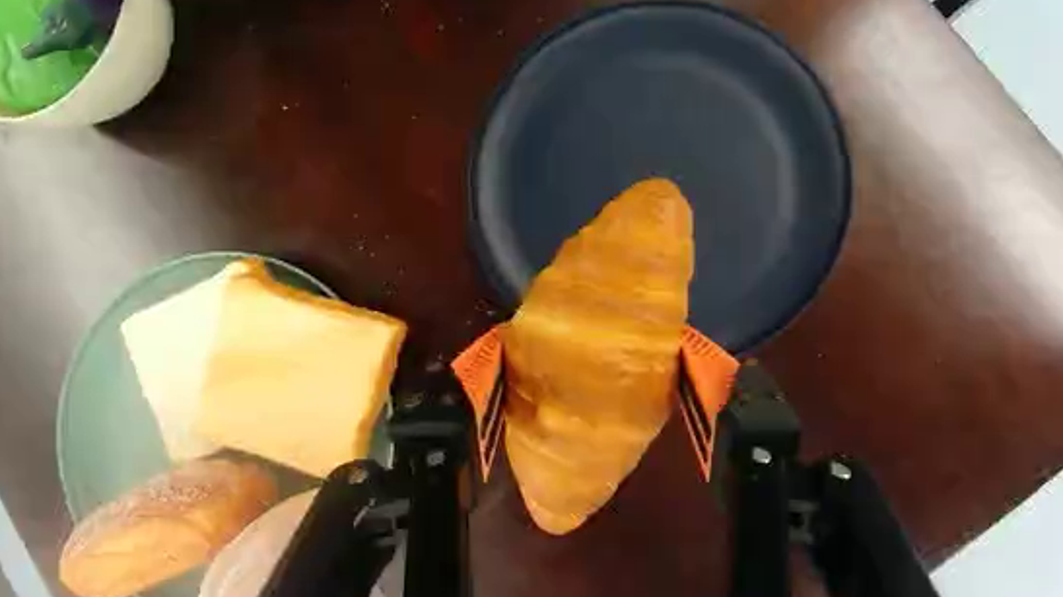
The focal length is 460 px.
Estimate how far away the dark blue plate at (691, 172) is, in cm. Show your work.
True size ≈ 25.5 cm
Edge pixels: (481, 127), (850, 207)
Apparent size = √((850 − 481)² + (207 − 127)²) = 378 px
Depth = focal length × true size ÷ apparent size = 460 × 25.5 ÷ 378 = 31.0 cm
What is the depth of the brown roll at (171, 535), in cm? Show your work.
True size ≈ 6.2 cm
Edge pixels: (143, 485), (191, 571)
Apparent size = √((191 − 143)² + (571 − 485)²) = 98 px
Depth = focal length × true size ÷ apparent size = 460 × 6.2 ÷ 98 = 29.1 cm
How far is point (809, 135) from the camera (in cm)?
31.3
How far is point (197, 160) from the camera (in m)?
0.352
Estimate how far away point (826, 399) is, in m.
0.310
